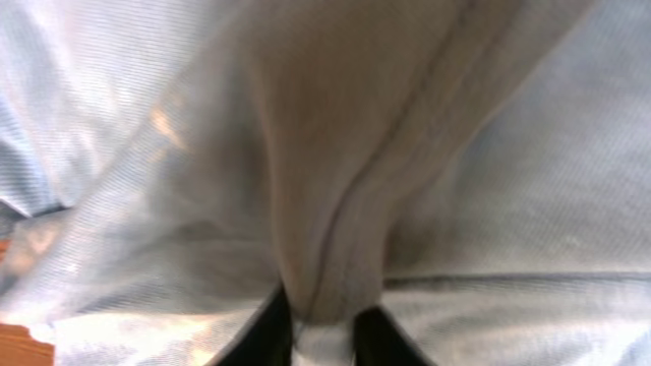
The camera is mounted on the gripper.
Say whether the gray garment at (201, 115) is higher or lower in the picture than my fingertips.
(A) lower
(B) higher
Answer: B
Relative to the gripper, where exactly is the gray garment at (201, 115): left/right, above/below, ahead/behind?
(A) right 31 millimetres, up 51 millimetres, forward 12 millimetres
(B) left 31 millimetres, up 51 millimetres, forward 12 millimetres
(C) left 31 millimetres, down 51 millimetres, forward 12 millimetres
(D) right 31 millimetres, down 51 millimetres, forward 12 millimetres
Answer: B
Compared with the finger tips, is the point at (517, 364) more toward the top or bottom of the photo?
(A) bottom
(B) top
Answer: A
